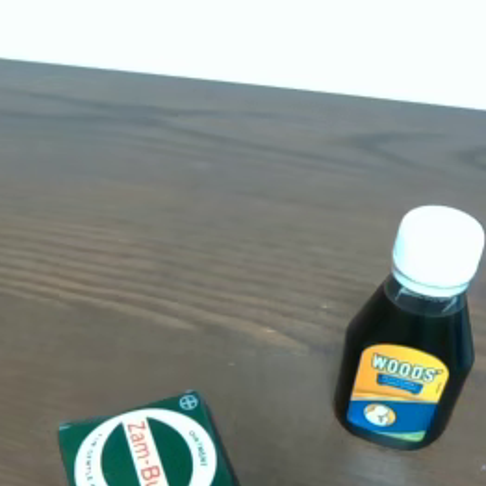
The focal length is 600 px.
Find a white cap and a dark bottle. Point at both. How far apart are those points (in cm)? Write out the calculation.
White cap: pixel (442, 232), depth: about 21.5 cm
Dark bottle: pixel (409, 336), depth: about 23.6 cm
Difference across the image: about 3.8 cm
Depth difference = 23.6 - 21.5 = 2.1 cm
Distance = sqrt(difference across the image^2 + depth difference^2) = sqrt(3.8^2 + 2.1^2) = 4.3 cm
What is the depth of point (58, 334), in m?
0.333
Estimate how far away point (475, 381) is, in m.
0.312
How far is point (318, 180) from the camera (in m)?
0.457
